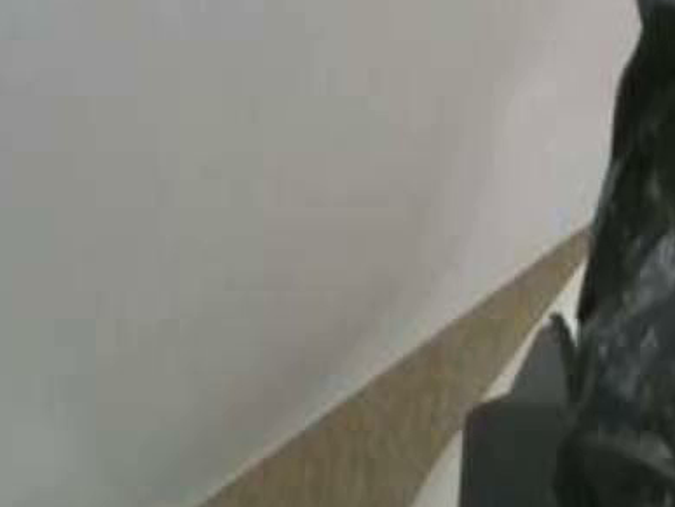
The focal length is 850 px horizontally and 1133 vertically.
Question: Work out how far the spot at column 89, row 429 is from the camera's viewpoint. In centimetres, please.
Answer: Estimated at 42.3 centimetres.

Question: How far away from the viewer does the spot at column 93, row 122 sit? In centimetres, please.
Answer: 36.4 centimetres from the camera.

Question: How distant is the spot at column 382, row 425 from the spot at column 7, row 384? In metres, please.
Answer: About 0.222 metres.

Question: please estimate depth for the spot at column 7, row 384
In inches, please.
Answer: The depth is 15.3 inches.

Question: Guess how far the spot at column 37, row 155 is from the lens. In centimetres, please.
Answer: Looks like 35.6 centimetres.

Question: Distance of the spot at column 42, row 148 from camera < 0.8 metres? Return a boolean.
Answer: True

